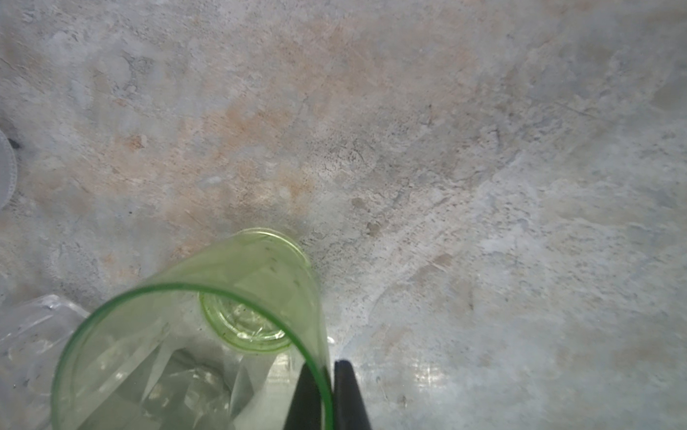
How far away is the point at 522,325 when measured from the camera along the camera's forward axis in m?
0.160

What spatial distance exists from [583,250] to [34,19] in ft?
0.894

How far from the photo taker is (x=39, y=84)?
151 mm

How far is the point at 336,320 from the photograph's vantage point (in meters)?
0.165

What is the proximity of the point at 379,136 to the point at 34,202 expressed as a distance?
179mm

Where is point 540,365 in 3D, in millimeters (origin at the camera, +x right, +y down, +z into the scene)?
(91, 65, 164)

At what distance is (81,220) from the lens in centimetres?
16.3

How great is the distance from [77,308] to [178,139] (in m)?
0.105

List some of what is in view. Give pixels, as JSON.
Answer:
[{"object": "green glass", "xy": [257, 265]}]

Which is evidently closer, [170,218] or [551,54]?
[551,54]

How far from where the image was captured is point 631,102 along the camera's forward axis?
0.456ft

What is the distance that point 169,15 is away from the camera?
0.141m

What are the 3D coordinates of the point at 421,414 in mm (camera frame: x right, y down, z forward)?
(38, 92, 173)

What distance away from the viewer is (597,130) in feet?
0.465

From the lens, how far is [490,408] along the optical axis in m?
0.170

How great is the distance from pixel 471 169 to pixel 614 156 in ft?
0.189
